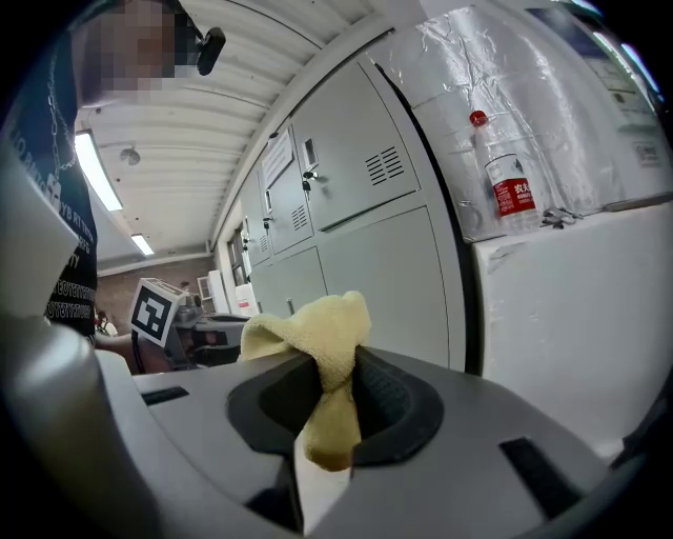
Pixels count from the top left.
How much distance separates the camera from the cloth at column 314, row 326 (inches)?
It's roughly 3.8 inches from the lens.
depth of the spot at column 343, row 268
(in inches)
15.4 inches from the camera.
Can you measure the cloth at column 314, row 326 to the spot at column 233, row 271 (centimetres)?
Around 437.0 centimetres.
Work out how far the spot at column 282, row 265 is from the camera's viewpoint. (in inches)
Its depth is about 23.1 inches.
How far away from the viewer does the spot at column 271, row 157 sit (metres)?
Its depth is about 0.537 metres.
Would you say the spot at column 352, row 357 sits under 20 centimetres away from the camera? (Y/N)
Y
